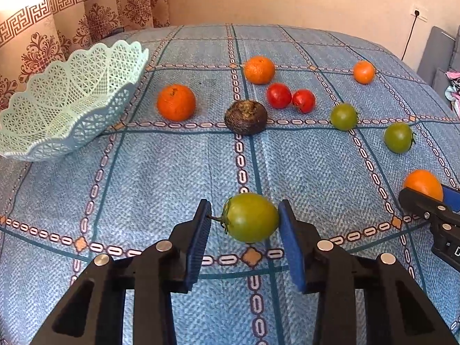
For the log: distance between the pale lattice basket at [67, 104] and the green tomato at [249, 217]? In cm, please. No need to be exact. Leave out the unit.

30

Is the dark wrinkled fruit at [246, 116] more than 2cm in width? Answer yes or no.

Yes.

